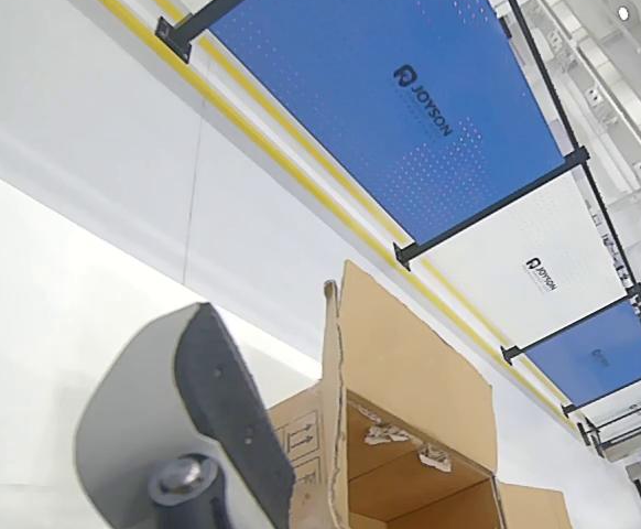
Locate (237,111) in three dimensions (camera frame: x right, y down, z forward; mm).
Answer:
(-316, -604, 2331)

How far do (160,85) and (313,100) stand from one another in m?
0.643

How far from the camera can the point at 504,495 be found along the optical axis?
56.6 cm

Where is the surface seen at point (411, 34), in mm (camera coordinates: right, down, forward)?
(357, -928, 2183)

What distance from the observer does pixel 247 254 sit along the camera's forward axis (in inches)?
74.40

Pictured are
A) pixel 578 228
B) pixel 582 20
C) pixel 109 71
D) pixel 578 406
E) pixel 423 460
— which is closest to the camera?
pixel 423 460

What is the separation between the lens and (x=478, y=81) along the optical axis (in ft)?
7.518

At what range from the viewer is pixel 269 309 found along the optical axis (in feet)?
5.921

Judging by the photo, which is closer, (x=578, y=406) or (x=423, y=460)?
(x=423, y=460)

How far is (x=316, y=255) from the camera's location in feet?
7.469

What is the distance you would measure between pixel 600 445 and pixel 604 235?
3.254 meters

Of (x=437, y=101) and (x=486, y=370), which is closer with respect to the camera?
(x=437, y=101)

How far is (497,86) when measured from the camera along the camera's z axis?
2.297 metres

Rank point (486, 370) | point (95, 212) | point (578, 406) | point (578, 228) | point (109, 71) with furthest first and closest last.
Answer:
point (578, 406)
point (486, 370)
point (578, 228)
point (109, 71)
point (95, 212)

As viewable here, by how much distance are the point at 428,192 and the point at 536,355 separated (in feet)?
6.162

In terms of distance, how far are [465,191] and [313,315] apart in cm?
120.5

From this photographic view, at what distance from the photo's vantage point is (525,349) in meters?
3.743

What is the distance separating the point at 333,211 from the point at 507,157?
2.941 feet

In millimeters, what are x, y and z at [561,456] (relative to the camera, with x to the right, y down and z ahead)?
(1857, 1533, 3768)

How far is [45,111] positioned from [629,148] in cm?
691.3

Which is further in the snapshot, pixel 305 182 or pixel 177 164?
pixel 305 182

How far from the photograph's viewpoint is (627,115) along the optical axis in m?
6.640

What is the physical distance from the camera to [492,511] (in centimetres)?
55.3
